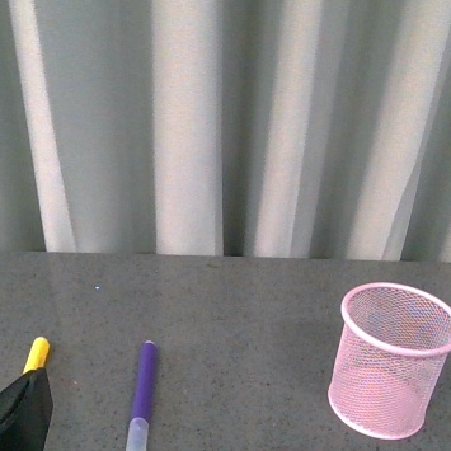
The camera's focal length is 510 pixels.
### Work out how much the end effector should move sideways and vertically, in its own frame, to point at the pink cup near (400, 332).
In the gripper's own frame, pointing the fingers straight at the pink cup near (400, 332) calls for a shift of 16.0 centimeters right and 18.4 centimeters down.

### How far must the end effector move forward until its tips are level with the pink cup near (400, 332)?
27.1 centimeters ahead.

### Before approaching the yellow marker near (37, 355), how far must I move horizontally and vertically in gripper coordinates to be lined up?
Move the gripper 16.0 centimeters left and 22.6 centimeters down.

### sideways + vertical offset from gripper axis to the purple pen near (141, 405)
In the gripper's frame, pointing the fingers straight at the purple pen near (141, 405) calls for a shift of 5.8 centimeters left and 23.3 centimeters down.

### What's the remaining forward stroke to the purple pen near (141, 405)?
23.6 centimeters.

